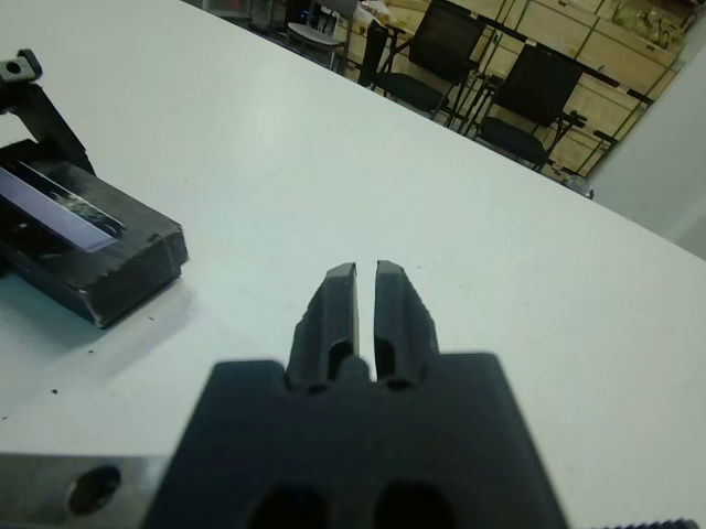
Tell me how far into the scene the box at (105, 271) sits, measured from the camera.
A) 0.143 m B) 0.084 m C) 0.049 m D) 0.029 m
A) 0.143 m
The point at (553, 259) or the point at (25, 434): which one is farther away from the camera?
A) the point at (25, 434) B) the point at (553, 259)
B) the point at (553, 259)
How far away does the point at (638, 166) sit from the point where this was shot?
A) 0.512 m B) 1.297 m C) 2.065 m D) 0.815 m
C) 2.065 m
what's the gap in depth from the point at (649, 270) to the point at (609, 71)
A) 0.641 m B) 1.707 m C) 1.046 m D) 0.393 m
B) 1.707 m
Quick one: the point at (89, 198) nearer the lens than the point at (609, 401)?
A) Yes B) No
A) Yes
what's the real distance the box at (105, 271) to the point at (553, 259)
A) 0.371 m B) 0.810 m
A) 0.371 m
